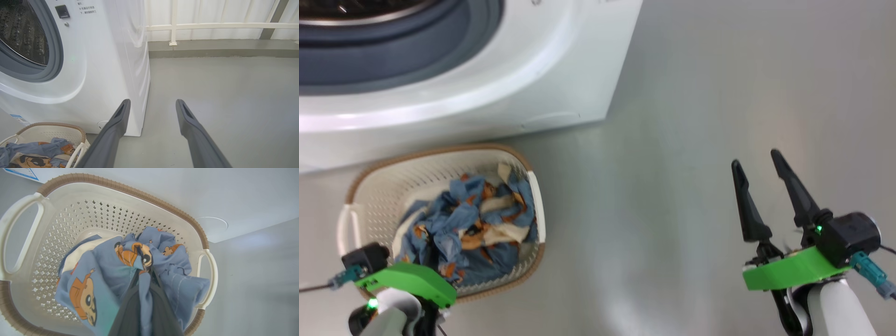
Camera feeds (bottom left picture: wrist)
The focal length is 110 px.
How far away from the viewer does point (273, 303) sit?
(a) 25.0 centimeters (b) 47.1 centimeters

b

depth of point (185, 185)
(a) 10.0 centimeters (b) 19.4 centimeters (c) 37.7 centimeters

b

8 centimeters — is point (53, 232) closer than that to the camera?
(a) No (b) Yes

a

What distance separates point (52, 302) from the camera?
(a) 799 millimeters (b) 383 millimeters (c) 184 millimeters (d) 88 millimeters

c

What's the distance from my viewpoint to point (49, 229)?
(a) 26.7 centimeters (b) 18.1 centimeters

b

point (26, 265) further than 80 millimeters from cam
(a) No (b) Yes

b

